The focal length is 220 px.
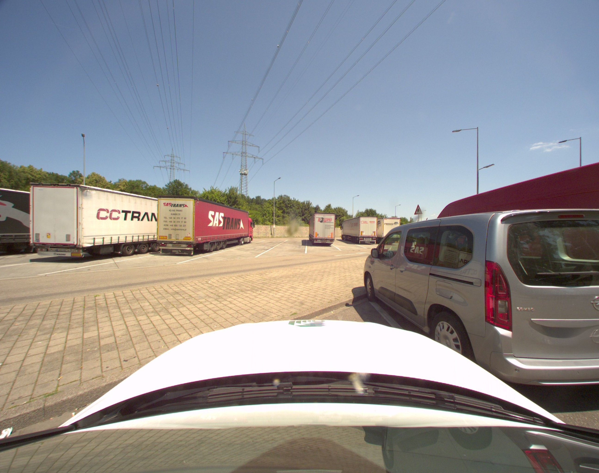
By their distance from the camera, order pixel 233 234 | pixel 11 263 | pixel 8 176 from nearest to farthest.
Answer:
pixel 11 263 → pixel 233 234 → pixel 8 176

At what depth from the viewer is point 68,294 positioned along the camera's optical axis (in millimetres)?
5709

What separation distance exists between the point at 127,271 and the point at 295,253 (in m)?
11.6

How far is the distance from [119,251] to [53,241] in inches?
115

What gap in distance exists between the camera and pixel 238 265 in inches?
439

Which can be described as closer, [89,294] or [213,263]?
[89,294]

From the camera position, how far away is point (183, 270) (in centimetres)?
962

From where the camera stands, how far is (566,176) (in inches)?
137

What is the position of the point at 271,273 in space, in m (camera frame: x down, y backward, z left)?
(1.36, -8.05, 1.17)

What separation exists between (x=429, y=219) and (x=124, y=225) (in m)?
17.1

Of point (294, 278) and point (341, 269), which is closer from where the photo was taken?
point (294, 278)

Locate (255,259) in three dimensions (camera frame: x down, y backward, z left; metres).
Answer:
(1.52, -14.06, 3.00)

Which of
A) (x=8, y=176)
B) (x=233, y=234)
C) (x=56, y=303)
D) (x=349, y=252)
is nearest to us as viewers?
(x=56, y=303)

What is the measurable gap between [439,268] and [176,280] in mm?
7595

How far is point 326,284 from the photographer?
6366 mm

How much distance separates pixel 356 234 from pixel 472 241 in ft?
105

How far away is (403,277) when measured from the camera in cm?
345

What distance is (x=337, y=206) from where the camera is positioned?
2894 inches

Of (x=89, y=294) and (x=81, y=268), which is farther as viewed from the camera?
(x=81, y=268)

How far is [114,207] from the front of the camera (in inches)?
528

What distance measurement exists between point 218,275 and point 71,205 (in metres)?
9.73

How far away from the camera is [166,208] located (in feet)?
49.3

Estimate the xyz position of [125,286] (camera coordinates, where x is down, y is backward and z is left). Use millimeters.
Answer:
(1483, -6511, 5176)
